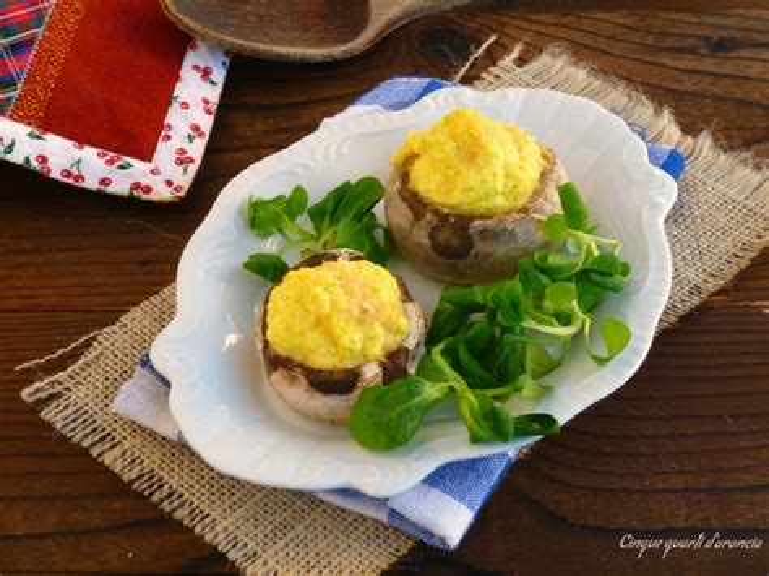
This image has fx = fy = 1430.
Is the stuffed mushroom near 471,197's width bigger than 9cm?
no

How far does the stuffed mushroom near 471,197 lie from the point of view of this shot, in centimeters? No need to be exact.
58cm

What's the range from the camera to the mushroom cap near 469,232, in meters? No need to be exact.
0.58m

